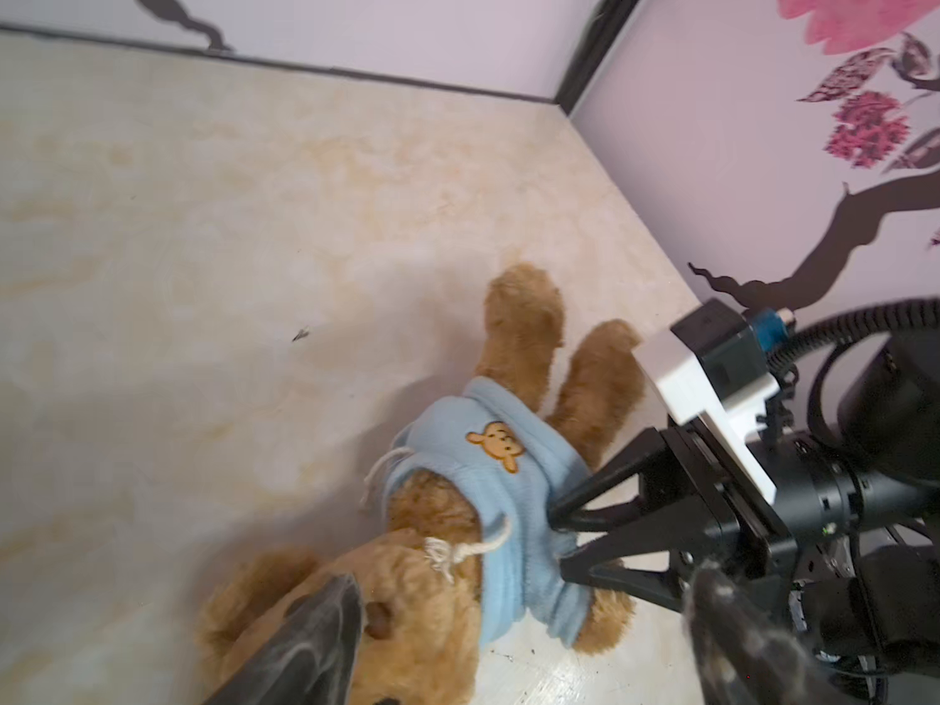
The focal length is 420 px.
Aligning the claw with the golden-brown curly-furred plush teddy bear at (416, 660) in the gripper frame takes 4.4 centimeters to the left and 10.2 centimeters down.
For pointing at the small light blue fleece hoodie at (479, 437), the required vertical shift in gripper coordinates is down.
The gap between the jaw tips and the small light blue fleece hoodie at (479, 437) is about 16.8 centimeters.
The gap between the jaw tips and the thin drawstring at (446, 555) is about 12.3 centimeters.
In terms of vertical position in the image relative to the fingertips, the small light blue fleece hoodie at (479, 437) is further up.
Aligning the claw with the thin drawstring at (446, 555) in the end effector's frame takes 3.5 centimeters to the left and 8.5 centimeters down.
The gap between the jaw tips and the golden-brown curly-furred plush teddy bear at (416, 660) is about 12.0 centimeters.
